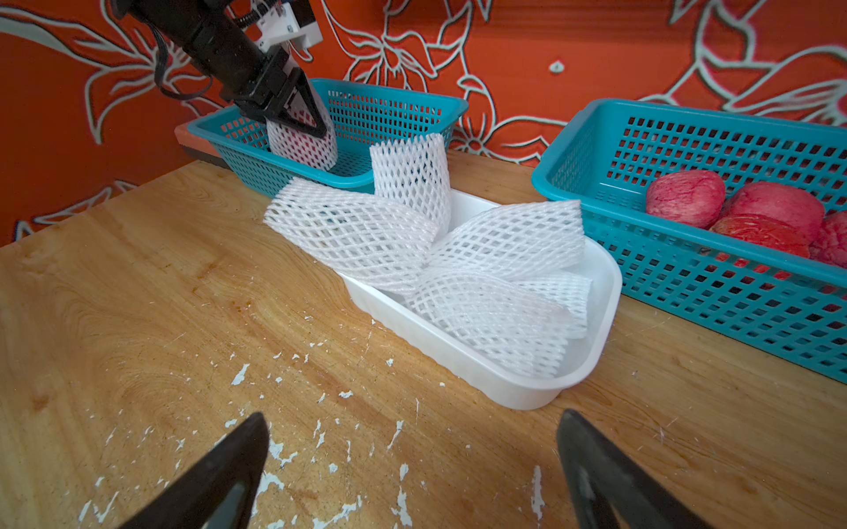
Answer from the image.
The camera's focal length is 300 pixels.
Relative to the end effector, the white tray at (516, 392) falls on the right.
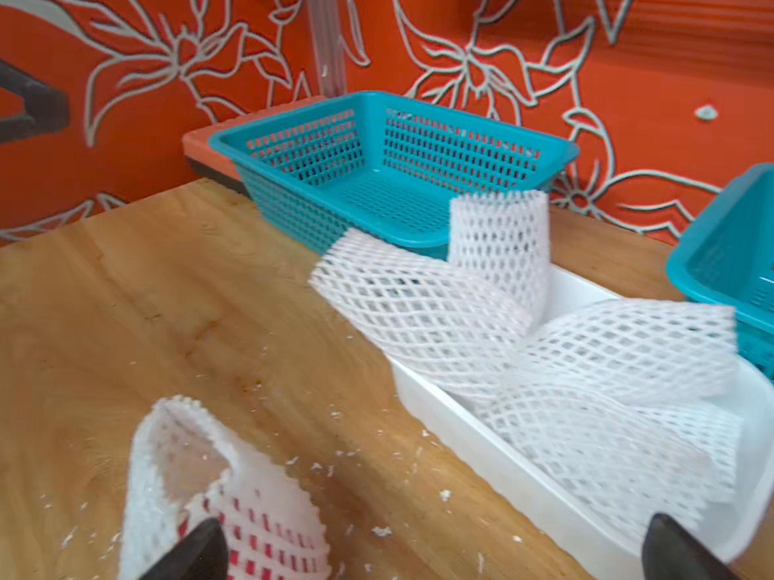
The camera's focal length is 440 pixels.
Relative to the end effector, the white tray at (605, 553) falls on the right.
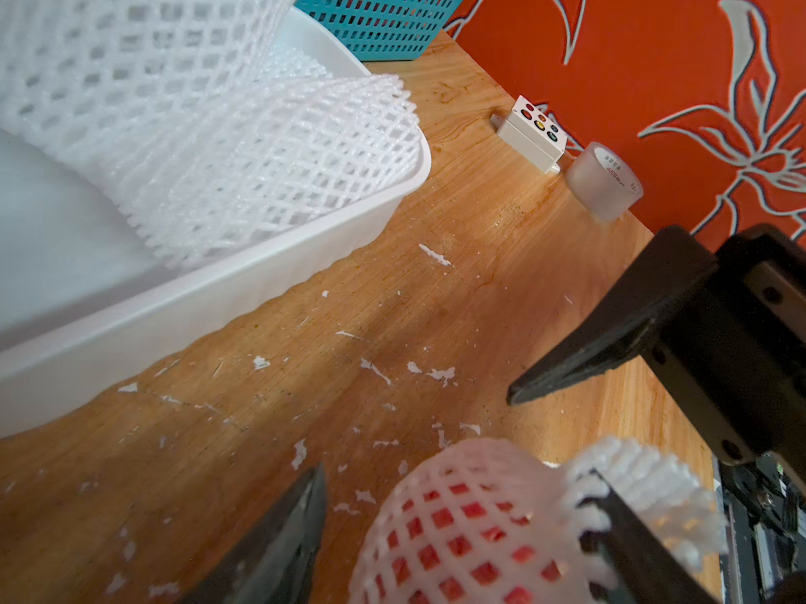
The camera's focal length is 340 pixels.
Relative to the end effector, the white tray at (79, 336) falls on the left.
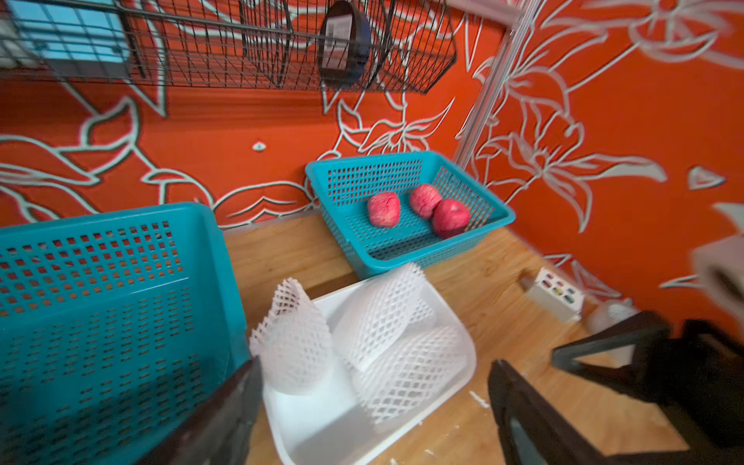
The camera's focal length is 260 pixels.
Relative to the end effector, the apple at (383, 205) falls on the right.
